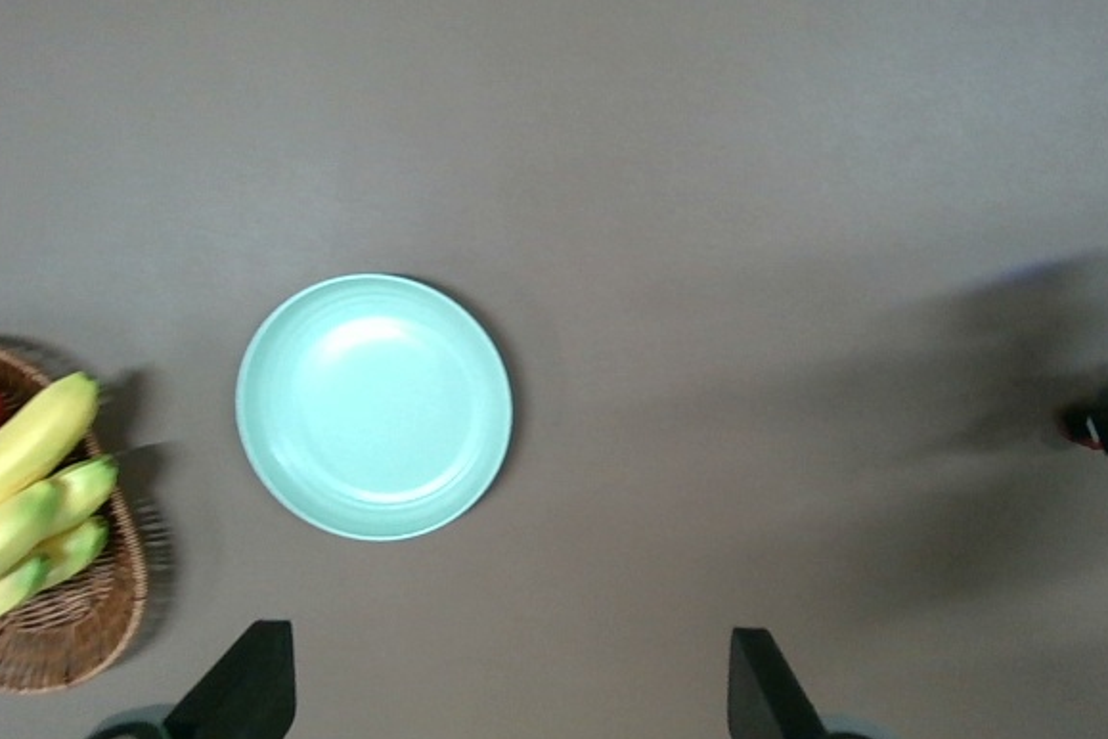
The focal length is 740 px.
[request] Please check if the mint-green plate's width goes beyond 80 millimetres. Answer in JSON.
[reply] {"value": true}
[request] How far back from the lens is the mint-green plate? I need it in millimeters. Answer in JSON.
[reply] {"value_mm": 556}
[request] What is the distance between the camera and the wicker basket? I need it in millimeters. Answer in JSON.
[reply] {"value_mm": 583}
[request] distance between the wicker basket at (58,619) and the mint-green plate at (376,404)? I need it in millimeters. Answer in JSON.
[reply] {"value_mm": 312}
